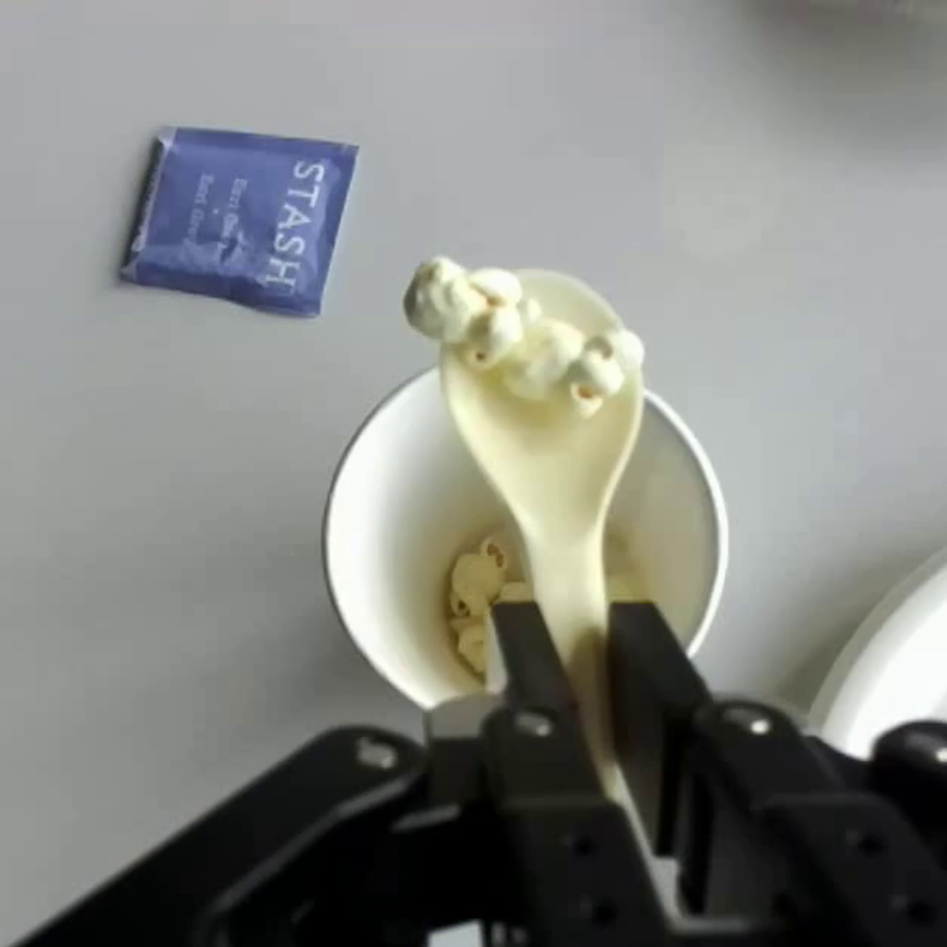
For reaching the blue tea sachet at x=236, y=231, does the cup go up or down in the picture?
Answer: up
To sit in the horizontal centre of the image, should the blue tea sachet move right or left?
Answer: right
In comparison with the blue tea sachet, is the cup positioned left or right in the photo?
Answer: right
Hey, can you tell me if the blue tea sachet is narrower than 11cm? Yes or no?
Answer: yes
